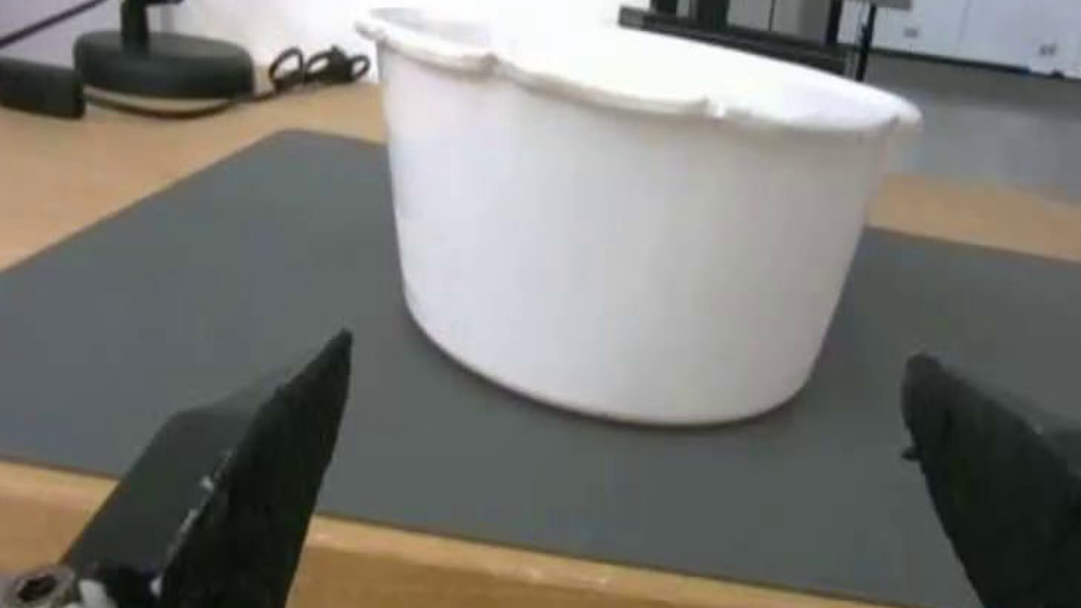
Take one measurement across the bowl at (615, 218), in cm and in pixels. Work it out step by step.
True span ~ 18.5 cm
Endpoints: (387, 157), (845, 281)
Span in the image = sqrt((845 - 387)**2 + (281 - 157)**2) = 474 px
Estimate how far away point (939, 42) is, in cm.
270.1
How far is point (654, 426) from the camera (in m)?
0.28
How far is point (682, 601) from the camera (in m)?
0.22
